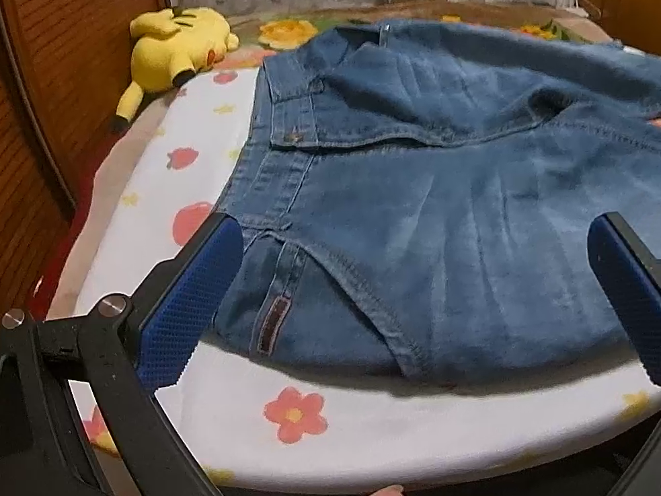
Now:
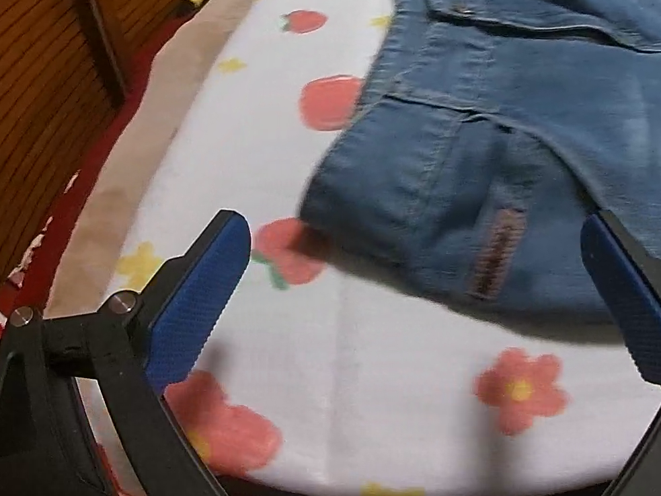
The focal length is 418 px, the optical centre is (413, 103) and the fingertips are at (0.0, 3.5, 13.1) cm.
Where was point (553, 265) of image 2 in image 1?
[312, 334]
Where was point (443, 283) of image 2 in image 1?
[243, 345]
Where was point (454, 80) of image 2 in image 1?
[275, 200]
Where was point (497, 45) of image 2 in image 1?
[314, 165]
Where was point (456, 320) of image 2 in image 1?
[254, 368]
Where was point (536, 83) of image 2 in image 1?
[336, 196]
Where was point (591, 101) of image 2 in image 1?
[377, 205]
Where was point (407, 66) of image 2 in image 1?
[245, 192]
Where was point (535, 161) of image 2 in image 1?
[298, 263]
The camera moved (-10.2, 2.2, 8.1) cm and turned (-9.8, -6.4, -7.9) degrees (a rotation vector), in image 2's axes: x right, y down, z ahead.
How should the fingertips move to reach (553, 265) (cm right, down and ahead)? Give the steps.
Same point in image 1: (312, 334)
Lens distortion: too large to triangulate
Depth by eye ≈ 14.4 cm
Right of the camera ≈ 5.3 cm
Down from the camera ≈ 6.2 cm
From the fingertips = (right, down, depth) − fingertips = (5.3, 6.2, 14.4) − (0.0, 3.5, 13.1) = (5.3, 2.7, 1.3) cm
Would closing now pinch that exact spot? no
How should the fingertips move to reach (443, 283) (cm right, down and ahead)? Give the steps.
Same point in image 1: (243, 345)
Lens distortion: too large to triangulate
Depth by eye ≈ 14.8 cm
Right of the camera ≈ 1.2 cm
Down from the camera ≈ 6.9 cm
From the fingertips = (right, down, depth) − fingertips = (1.2, 6.9, 14.8) − (0.0, 3.5, 13.1) = (1.2, 3.4, 1.7) cm
Would closing now pinch that exact spot? no
